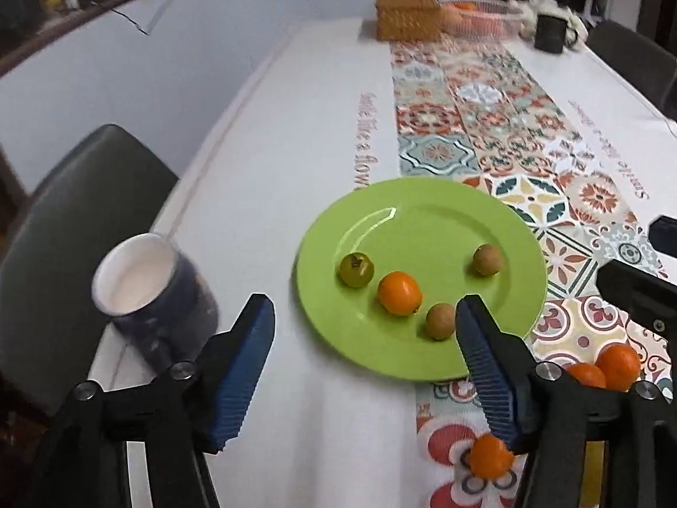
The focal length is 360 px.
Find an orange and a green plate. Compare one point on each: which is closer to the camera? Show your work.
Orange: at (399, 293), depth ~ 27.1 cm
Green plate: at (422, 227), depth ~ 35.5 cm
Depths: 27.1 < 35.5
Answer: orange
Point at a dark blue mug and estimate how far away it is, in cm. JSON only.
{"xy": [152, 293], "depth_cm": 21.8}
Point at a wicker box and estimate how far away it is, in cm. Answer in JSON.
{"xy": [409, 13], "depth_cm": 76.4}
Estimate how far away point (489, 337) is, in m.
0.09
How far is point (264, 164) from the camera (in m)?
0.46
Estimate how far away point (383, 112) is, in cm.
54.7
